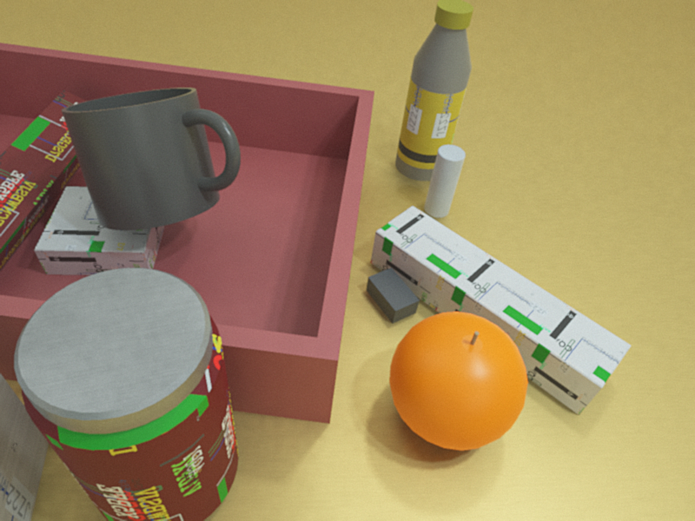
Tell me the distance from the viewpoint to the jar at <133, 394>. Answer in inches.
7.8 inches
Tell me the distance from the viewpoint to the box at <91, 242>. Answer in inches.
15.5 inches
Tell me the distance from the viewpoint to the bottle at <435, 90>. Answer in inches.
18.1 inches
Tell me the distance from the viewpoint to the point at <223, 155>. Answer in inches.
20.8 inches
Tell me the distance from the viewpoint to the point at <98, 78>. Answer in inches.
19.8 inches
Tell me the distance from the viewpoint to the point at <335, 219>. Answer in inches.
18.8 inches
